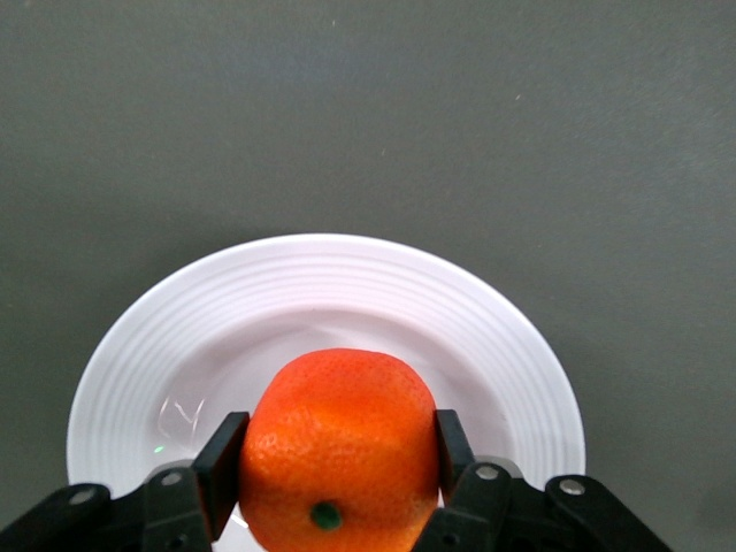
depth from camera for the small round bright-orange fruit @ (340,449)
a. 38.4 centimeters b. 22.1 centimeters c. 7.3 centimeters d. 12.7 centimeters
d.
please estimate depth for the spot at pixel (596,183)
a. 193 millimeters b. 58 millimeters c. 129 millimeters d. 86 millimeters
a.
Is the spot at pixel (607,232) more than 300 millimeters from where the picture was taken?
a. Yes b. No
b.
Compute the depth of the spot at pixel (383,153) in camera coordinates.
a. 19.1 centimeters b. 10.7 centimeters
a.
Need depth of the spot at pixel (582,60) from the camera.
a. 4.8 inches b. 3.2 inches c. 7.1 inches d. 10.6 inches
c.
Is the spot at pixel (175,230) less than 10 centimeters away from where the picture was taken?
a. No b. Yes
a.
